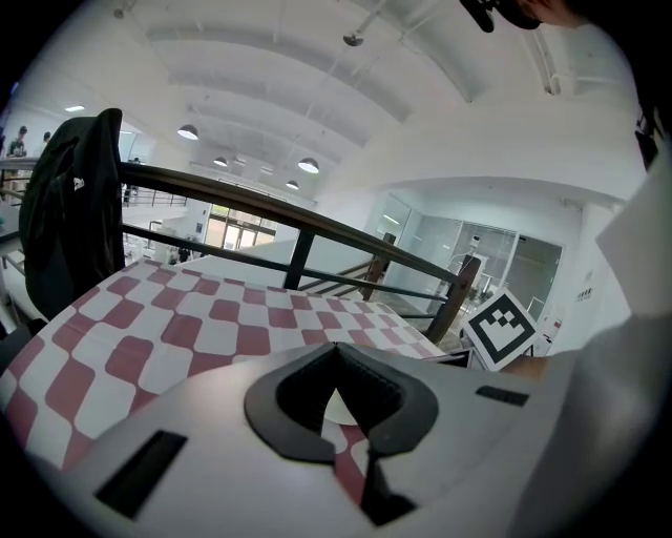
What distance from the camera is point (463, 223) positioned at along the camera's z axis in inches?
118.36

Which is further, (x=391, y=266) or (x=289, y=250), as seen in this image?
(x=391, y=266)

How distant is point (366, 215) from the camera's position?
3.341 meters

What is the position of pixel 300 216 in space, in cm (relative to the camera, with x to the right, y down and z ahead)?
(-12.0, -17.7, 54.4)

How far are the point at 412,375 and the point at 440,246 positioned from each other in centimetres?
431.5

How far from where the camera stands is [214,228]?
4.918 metres

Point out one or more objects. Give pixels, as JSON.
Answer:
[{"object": "chair", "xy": [68, 211]}]

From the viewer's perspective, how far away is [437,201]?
293.1 cm

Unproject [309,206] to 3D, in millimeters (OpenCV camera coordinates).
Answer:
(-1034, -2456, 6186)

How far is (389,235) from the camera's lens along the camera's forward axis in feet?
8.004

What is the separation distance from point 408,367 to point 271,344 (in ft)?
0.947

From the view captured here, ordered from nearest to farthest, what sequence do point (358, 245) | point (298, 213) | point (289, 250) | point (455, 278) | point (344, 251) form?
1. point (298, 213)
2. point (358, 245)
3. point (455, 278)
4. point (289, 250)
5. point (344, 251)

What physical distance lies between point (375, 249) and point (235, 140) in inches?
254.94

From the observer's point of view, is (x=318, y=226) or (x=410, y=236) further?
(x=410, y=236)

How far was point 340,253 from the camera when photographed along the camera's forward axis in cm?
223.1

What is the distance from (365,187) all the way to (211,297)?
145.06 inches

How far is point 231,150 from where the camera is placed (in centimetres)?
438.1

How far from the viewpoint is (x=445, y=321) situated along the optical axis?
1315 mm
